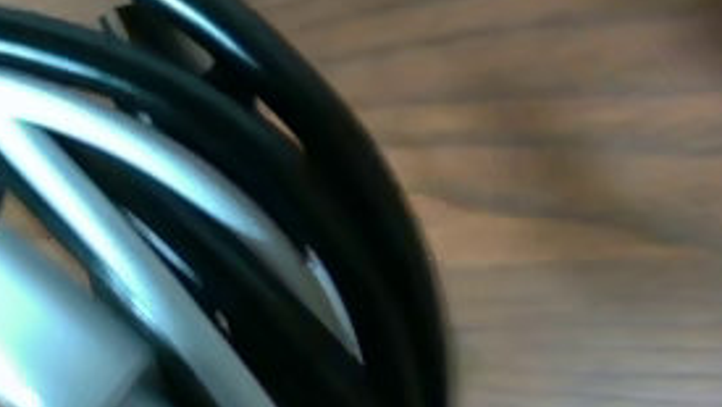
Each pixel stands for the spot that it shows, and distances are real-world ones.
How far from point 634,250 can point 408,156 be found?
0.065 metres

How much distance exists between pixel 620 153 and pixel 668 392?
55 millimetres

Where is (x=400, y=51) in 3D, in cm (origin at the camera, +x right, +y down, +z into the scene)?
(1.0, -4.3, 24.6)

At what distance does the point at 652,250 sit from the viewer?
0.669 feet

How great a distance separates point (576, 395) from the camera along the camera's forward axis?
21.0 centimetres

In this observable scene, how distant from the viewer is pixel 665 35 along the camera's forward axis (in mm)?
206

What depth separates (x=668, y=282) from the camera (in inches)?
7.93

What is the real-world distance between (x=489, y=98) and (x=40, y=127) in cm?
15.0

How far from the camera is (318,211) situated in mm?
107

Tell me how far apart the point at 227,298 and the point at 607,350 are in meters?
0.128

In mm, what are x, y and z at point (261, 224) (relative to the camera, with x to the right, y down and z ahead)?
(-13, 3, 105)

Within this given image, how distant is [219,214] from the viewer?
10.3 centimetres

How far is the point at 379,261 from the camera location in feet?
0.365

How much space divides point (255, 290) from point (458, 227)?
0.132m

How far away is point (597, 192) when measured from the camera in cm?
21.2

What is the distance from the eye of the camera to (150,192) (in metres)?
0.102

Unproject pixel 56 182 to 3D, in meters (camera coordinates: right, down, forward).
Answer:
(-0.037, -0.003, 0.098)

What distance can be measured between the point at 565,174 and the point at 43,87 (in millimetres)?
148
